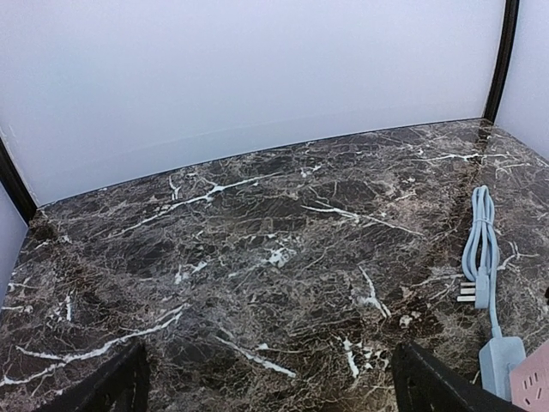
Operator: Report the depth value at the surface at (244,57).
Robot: 0.441 meters
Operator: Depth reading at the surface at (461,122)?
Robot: 0.618 meters
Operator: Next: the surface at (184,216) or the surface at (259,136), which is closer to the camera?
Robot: The surface at (184,216)
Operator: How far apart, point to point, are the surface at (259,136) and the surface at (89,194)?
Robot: 0.332 meters
